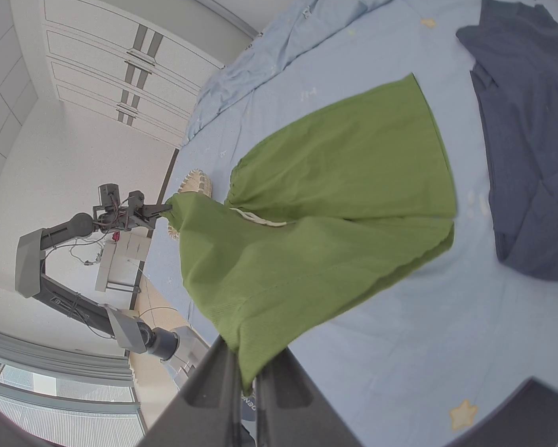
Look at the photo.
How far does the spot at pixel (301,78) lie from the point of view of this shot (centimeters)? I'd say 52.4 cm.
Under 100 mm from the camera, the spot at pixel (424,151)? No
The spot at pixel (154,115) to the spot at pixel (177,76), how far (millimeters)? About 710 mm.
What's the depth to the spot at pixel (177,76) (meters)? Close to 1.244 m.
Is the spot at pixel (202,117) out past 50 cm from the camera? Yes
